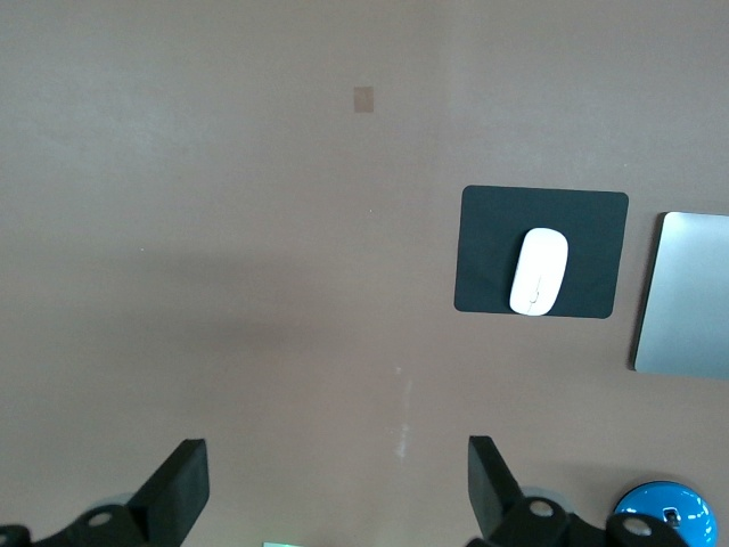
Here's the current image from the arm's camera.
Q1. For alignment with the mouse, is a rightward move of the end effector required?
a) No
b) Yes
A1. b

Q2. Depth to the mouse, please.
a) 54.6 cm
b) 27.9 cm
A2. a

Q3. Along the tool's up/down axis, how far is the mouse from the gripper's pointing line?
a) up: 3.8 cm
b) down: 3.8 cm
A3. a

